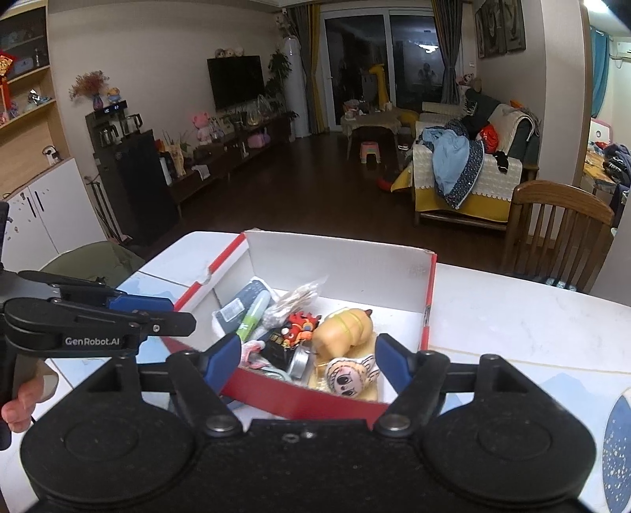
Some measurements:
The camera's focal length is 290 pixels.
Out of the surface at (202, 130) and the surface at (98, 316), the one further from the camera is the surface at (202, 130).
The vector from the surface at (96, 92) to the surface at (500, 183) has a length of 298 cm.
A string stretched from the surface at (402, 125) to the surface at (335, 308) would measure 387 cm.
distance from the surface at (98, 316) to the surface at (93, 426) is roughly 11 cm
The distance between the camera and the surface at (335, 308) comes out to 43 cm.
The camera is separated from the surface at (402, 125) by 350 cm.
